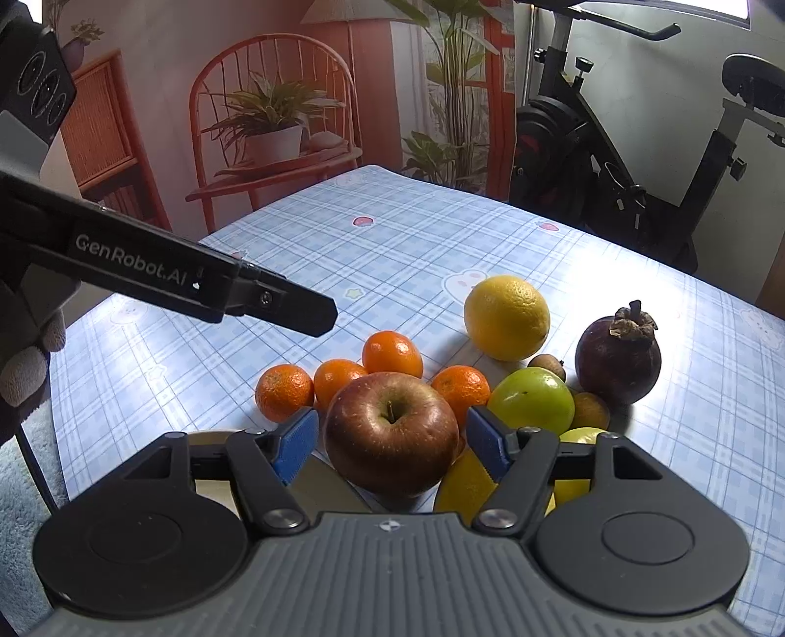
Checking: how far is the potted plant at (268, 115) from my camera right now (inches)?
28.6 inches
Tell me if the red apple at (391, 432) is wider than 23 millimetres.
yes
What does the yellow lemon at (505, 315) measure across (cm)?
5.8 centimetres
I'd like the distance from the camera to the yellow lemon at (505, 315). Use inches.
8.5 inches
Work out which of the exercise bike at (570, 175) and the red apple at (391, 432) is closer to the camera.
the red apple
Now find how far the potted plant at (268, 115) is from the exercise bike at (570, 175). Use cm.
85.5 centimetres
